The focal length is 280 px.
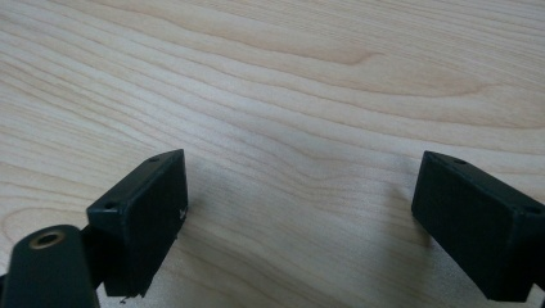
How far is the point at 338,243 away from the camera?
0.097 metres

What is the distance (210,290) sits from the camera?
0.294 ft

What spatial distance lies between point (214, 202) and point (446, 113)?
105 millimetres

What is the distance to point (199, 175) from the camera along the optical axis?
0.108 meters

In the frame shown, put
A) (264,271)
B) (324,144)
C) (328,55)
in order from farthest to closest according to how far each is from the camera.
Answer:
(328,55) > (324,144) > (264,271)

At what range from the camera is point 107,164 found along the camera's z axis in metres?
0.110

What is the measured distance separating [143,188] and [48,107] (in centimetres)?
9.2

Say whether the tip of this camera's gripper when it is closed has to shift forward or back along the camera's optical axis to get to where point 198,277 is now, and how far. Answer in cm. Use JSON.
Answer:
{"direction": "back", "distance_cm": 2.1}

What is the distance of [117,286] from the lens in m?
0.064

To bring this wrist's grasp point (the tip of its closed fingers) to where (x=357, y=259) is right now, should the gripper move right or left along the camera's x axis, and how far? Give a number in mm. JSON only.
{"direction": "right", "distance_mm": 20}

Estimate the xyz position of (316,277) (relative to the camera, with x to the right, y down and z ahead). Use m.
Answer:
(0.015, 0.041, 0.091)

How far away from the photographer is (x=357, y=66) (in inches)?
5.25

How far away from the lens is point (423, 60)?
135mm

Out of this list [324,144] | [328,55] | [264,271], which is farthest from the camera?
[328,55]

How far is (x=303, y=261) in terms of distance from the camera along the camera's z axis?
0.094m

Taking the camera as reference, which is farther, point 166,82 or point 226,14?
point 226,14

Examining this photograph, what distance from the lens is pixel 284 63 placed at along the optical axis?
0.134 m

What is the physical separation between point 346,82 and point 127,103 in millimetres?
99

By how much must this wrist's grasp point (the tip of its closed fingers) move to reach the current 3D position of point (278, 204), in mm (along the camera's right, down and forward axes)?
(-7, 12, -10)

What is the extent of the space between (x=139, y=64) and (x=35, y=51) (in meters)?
0.055

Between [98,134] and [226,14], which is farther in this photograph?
[226,14]

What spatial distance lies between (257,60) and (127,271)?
10.5 centimetres

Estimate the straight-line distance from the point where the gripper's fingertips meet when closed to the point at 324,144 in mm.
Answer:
16

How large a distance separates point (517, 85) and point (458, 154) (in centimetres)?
5.2

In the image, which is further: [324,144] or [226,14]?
[226,14]

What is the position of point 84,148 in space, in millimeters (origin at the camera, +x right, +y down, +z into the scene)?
(-76, -2, 113)

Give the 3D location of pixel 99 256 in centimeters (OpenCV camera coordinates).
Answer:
(-3.8, 2.3, 6.1)
